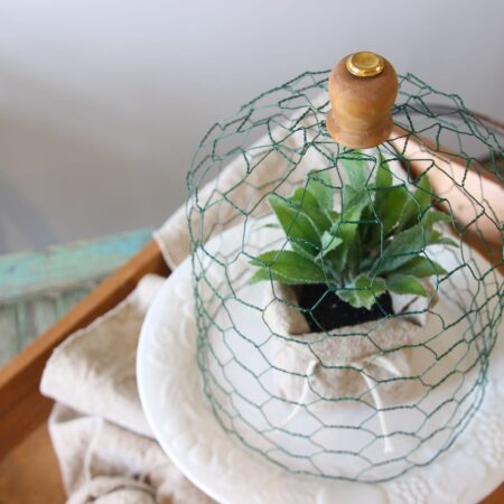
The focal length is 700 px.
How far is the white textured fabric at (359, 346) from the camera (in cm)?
42.8
